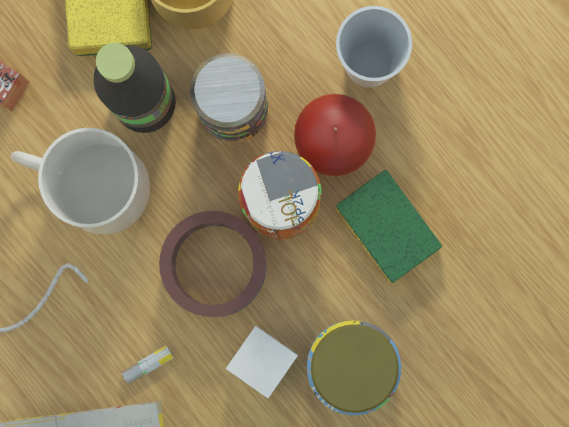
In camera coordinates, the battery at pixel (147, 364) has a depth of 145 centimetres.
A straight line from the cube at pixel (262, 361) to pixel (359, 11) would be 33 centimetres long.
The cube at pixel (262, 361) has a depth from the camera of 141 centimetres.
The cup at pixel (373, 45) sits 148 centimetres from the camera.
